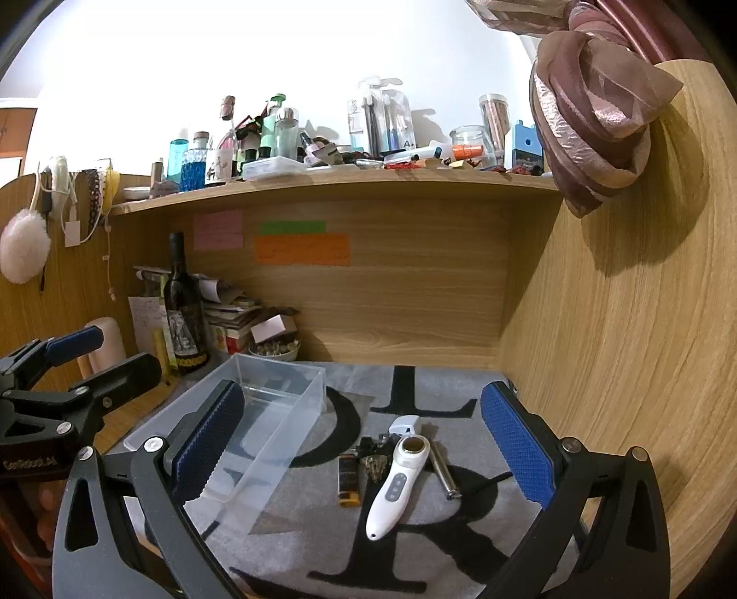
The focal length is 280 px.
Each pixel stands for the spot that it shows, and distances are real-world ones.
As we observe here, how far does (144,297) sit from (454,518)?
2.156 ft

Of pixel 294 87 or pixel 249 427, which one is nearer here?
pixel 249 427

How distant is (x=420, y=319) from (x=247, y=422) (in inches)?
14.93

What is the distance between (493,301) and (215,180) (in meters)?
0.552

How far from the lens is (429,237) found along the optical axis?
525 millimetres

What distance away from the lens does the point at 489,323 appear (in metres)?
0.547

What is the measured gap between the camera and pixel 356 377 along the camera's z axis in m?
0.523

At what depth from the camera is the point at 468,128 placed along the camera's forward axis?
35.4 centimetres

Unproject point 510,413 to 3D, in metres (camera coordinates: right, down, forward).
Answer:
(0.051, 0.037, 0.084)

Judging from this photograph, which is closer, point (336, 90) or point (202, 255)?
point (336, 90)

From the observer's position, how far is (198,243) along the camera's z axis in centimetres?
59.9

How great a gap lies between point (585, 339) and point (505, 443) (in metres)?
0.249

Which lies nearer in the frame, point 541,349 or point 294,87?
point 541,349

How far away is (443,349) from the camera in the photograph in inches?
22.78

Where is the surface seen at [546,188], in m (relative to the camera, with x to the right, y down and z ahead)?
(0.227, -0.144, 0.274)

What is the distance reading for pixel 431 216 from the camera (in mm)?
513

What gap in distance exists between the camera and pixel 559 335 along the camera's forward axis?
0.985ft

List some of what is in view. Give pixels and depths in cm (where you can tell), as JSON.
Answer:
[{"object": "dark lighter-like stick", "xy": [349, 479], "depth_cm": 28.4}, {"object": "metal cylinder", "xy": [445, 470], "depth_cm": 28.8}, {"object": "grey mat", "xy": [415, 553]}, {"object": "small white plug", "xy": [406, 424], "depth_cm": 35.0}]
